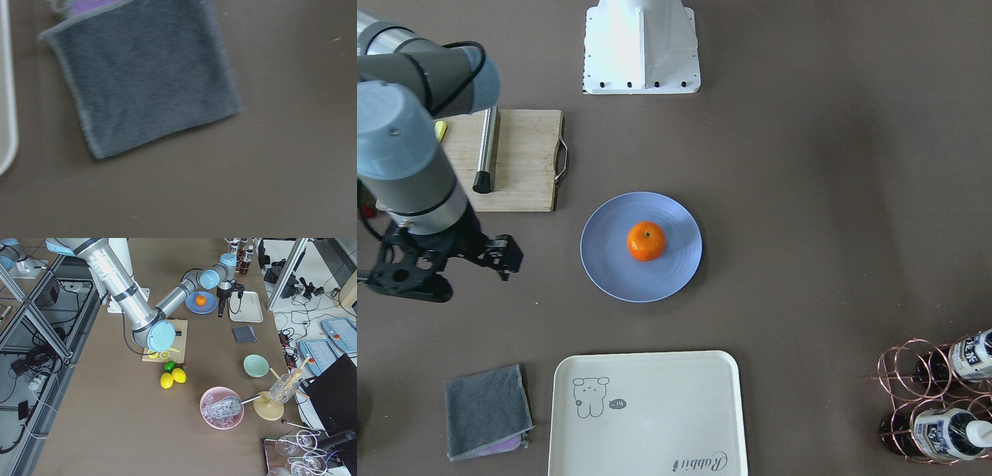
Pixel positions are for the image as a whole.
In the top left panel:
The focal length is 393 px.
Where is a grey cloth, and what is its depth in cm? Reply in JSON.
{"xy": [143, 65], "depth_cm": 31.4}
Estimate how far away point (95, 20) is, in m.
0.313
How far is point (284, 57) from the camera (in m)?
0.325
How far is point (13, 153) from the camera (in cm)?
31.0
